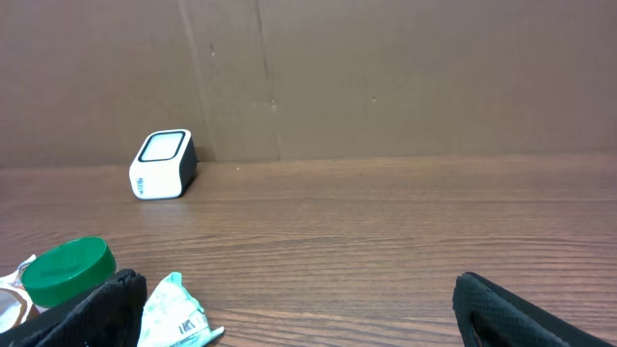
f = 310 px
Input: A person stands across from the camera looking straight at it. To that person, is the green-lidded jar on the right or left side of the soft white-and-green Kleenex tissue pack?
Output: right
Input: Hit the green-lidded jar sideways toward the farthest side edge of the frame. Which way is that, right or left?
Output: right
